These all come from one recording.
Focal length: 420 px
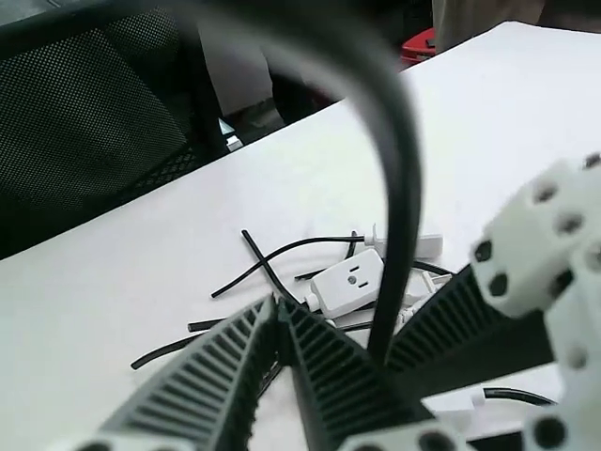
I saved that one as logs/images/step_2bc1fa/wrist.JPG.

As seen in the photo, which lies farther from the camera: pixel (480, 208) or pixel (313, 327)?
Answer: pixel (480, 208)
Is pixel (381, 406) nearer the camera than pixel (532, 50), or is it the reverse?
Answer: pixel (381, 406)
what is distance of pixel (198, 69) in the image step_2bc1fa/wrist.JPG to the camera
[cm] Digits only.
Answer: 68.1
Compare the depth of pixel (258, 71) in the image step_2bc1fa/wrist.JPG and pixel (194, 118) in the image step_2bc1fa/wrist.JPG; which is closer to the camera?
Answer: pixel (194, 118) in the image step_2bc1fa/wrist.JPG
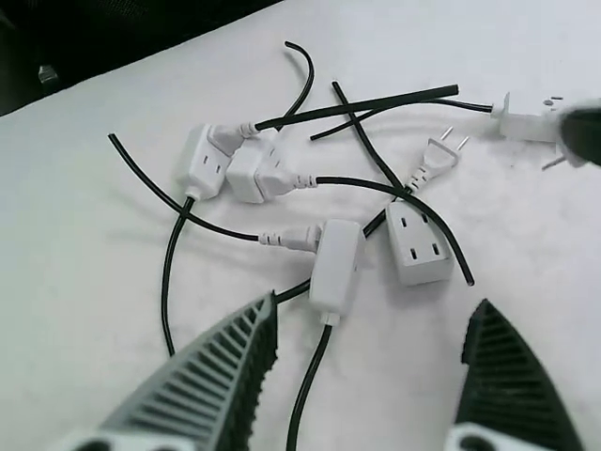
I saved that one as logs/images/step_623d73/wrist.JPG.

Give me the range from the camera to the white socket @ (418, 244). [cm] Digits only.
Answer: 22.9
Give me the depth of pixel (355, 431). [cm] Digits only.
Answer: 20.6
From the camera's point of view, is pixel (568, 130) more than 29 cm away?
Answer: No
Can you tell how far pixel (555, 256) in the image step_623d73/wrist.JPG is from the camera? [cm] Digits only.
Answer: 23.1
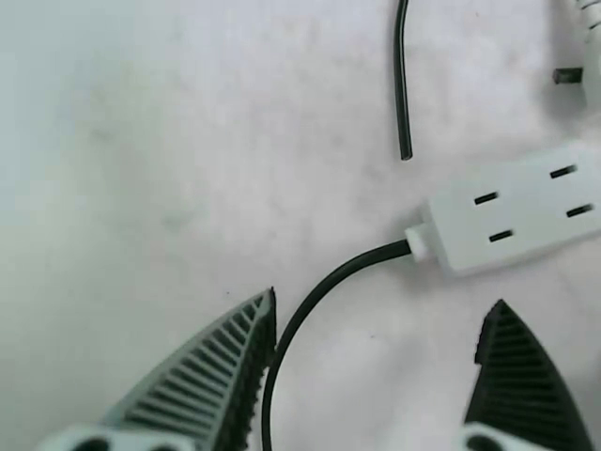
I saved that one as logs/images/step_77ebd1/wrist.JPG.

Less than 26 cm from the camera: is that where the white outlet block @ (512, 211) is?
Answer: Yes
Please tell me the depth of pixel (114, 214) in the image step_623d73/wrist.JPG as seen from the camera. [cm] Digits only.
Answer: 31.9
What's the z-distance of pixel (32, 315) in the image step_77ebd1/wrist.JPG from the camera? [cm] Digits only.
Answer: 18.0
